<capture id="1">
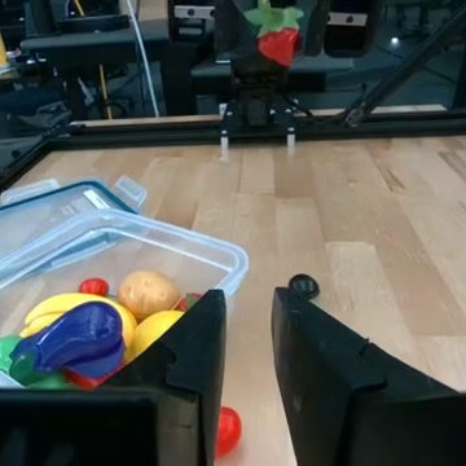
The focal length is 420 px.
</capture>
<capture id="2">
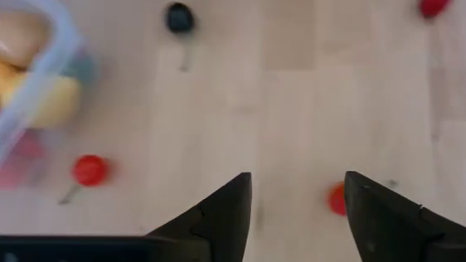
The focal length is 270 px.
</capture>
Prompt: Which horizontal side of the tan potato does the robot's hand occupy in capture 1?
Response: right

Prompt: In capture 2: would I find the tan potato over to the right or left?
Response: left

